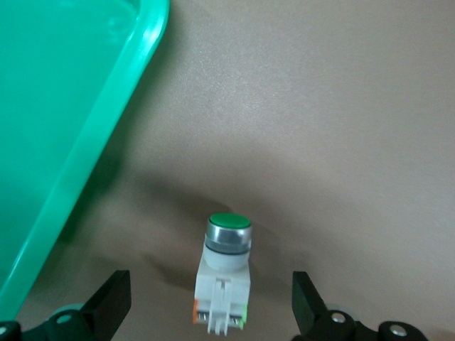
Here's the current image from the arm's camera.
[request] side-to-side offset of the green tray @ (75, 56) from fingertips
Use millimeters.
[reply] 81mm left
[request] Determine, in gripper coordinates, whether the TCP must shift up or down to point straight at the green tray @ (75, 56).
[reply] up
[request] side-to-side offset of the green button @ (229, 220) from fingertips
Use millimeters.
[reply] 10mm right
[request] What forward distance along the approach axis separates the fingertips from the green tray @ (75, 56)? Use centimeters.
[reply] 0.8cm
